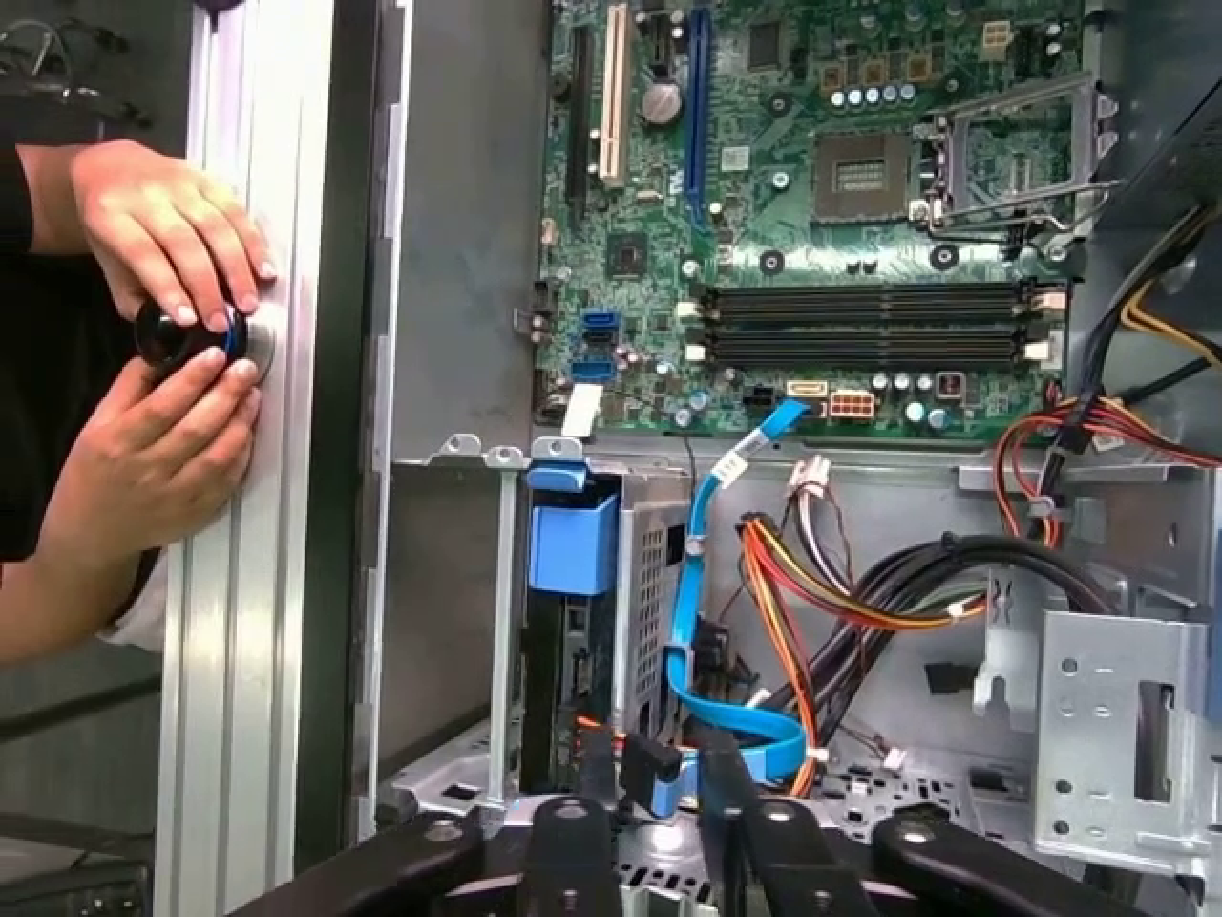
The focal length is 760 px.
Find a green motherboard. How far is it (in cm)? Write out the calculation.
Pixel: (745, 258)
Endpoints: (545, 204), (1024, 222)
Size in pixels = sqrt((1024 - 545)^2 + (222 - 204)^2) = 479 px
Real size: about 22.1 cm
Depth = focal length * real size / size in pixels = 760 * 22.1 / 479 = 35.1 cm
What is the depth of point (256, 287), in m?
0.462
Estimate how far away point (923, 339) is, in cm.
32.3
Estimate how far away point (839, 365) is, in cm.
33.6
